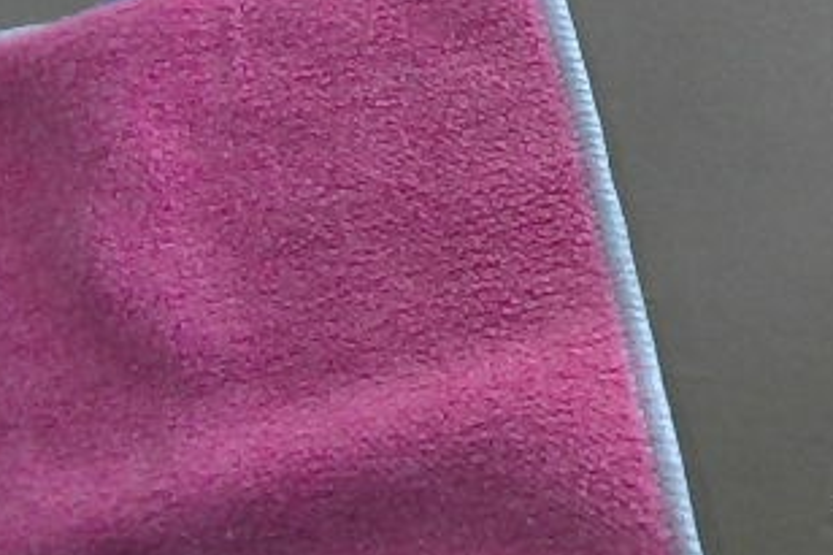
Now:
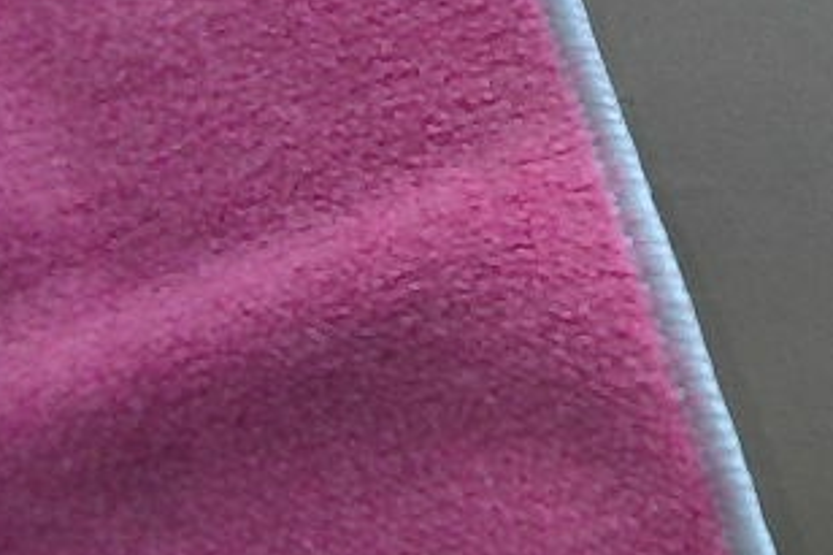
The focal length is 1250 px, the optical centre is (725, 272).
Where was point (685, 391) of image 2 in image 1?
[671, 531]
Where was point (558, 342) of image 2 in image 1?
[583, 486]
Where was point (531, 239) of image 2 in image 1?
[570, 407]
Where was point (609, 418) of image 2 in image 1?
[615, 545]
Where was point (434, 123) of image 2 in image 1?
[507, 305]
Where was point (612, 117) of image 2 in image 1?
[638, 316]
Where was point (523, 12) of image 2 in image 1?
[580, 227]
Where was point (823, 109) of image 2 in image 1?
[794, 327]
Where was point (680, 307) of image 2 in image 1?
[674, 467]
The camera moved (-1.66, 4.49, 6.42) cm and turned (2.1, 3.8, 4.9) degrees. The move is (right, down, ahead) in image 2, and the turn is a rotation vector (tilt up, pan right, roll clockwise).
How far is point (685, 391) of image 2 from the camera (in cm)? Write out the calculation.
In image 1: (671, 531)
Lens distortion: small
Without the rotation = (671, 531) rotated by (-2.1, -3.8, -4.9) degrees = (612, 588)
Disparity in y = 588 − 391 = 197 px
Pixels from centre = 588 − 272 = 316 px
Depth = (focal length × move down − pixels from centre × move ahead) ÷ disparity = (1250 × 4.49 − 316 × 6.42) ÷ 197 = (5612.5 − 2028.72) ÷ 197 = 3583.78 ÷ 197 = 18.2 cm
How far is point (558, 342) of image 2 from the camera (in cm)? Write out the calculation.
In image 1: (583, 486)
Lens distortion: small
Without the rotation = (583, 486) rotated by (-2.1, -3.8, -4.9) degrees = (518, 551)
Disparity in y = 551 − 342 = 209 px
Pixels from centre = 551 − 272 = 279 px
Depth = (focal length × move down − pixels from centre × move ahead) ÷ disparity = (1250 × 4.49 − 279 × 6.42) ÷ 209 = (5612.5 − 1791.18) ÷ 209 = 3821.32 ÷ 209 = 18.3 cm
